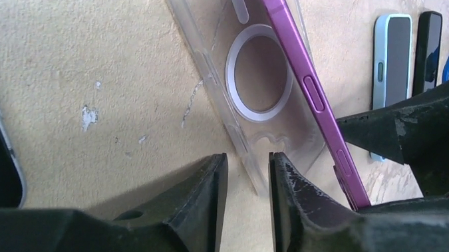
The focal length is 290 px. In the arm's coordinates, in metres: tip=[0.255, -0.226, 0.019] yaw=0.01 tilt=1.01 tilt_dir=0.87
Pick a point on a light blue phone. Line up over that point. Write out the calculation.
Light blue phone: pixel (392, 48)
Spot straight below the gripper: (231, 153)
Error right in the image: about 0.193 m
Error up in the image: about 0.067 m
Image right, in the arm's axes = (cos(yaw), sin(yaw)) = (cos(0.01), sin(0.01)) = (1.000, 0.010)
Image up, in the arm's axes = (-sin(yaw), cos(yaw)) = (-0.010, 1.000)
Move = error right * image right + error up * image up = 0.193 * (1.000, 0.010) + 0.067 * (-0.010, 1.000) = (0.192, 0.069) m
Goal = tip + move = (0.255, -0.226) + (0.192, 0.069) = (0.447, -0.157) m
Length of the move = sqrt(0.192^2 + 0.069^2) = 0.204 m
Lined up to begin with (within 0.02 m)? 0.204 >= 0.02, so no
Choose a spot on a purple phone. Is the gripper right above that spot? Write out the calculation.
Purple phone: pixel (291, 48)
Spot straight below the gripper: (231, 153)
Error right in the image: about -0.011 m, ignoring height (the point only appears right of the landing spot because of the viewpoint)
Error up in the image: about 0.053 m
Image right, in the arm's axes = (cos(yaw), sin(yaw)) = (cos(0.01), sin(0.01)) = (1.000, 0.010)
Image up, in the arm's axes = (-sin(yaw), cos(yaw)) = (-0.010, 1.000)
Move = error right * image right + error up * image up = -0.011 * (1.000, 0.010) + 0.053 * (-0.010, 1.000) = (-0.012, 0.053) m
Goal = tip + move = (0.255, -0.226) + (-0.012, 0.053) = (0.243, -0.173) m
Length of the move = sqrt((-0.012)^2 + 0.053^2) = 0.054 m
Lined up (within 0.02 m)? 0.054 >= 0.02, so no
